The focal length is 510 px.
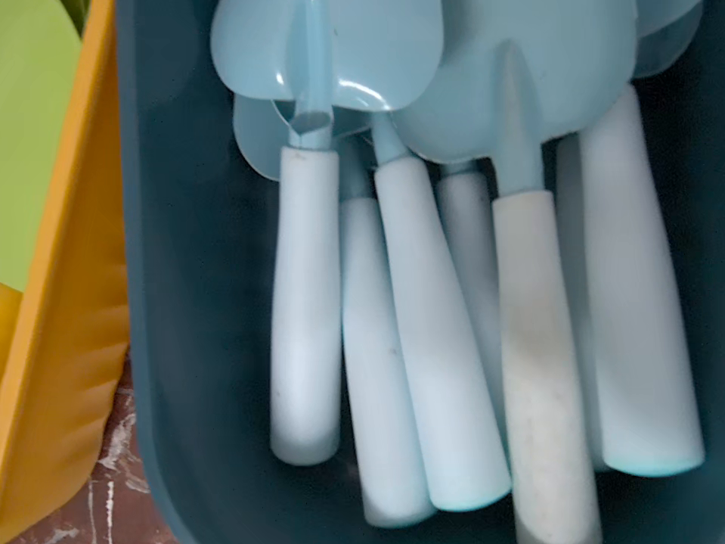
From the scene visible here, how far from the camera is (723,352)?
0.390ft

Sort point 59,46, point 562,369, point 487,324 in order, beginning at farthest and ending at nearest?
point 59,46 → point 487,324 → point 562,369

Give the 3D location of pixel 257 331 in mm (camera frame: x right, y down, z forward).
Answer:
(-39, 22, 201)

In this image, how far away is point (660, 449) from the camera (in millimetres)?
121

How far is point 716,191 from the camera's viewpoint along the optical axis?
127 mm

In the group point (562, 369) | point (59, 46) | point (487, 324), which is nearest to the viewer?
point (562, 369)

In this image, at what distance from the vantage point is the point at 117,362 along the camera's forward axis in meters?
0.21

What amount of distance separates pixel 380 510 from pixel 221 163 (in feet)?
0.40

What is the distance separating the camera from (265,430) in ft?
0.62

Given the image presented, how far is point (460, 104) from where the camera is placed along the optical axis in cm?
14.9

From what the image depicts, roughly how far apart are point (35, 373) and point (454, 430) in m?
0.13

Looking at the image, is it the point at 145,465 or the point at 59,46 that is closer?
the point at 145,465

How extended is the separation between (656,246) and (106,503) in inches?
9.57

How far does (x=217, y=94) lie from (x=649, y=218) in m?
0.14

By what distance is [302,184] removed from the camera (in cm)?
16.4

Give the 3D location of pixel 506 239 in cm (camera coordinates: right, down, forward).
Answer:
(4.3, -0.9, 14.8)

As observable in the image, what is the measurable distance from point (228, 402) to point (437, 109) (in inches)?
4.47

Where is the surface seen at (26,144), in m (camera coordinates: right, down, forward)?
(-0.113, -0.039, 0.193)

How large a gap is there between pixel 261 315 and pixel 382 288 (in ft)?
0.19

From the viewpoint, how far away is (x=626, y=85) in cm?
13.9

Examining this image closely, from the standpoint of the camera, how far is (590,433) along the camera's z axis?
13.6cm

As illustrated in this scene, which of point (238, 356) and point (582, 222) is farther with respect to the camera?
point (238, 356)

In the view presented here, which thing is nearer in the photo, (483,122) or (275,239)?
(483,122)
